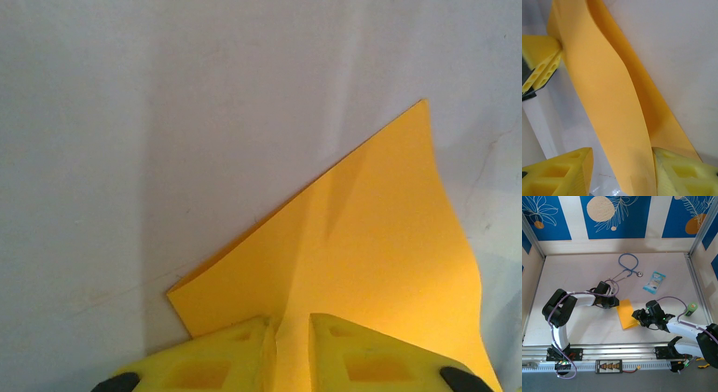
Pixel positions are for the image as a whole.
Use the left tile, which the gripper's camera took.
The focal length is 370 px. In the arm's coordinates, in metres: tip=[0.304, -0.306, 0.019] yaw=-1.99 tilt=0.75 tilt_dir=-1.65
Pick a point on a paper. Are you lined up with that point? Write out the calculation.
Paper: pixel (375, 234)
Going straight down, the gripper lands at: (281, 327)
Gap right in the image ≈ 0.037 m
Gap up in the image ≈ 0.017 m
Image right, in the arm's axes = (cos(yaw), sin(yaw)) = (cos(-1.99), sin(-1.99)) = (-0.407, -0.913)
Image up, in the arm's axes = (-sin(yaw), cos(yaw)) = (0.913, -0.407)
Move = gap right × image right + gap up × image up = 0.037 × (-0.407, -0.913) + 0.017 × (0.913, -0.407) = (0.000, -0.041) m
Goal = tip + move = (0.304, -0.306) + (0.000, -0.041) = (0.304, -0.347) m
Distance to move = √(0.000² + (-0.041)²) = 0.041 m
Lined up (within 0.02 m)? 0.041 ≥ 0.02, so no
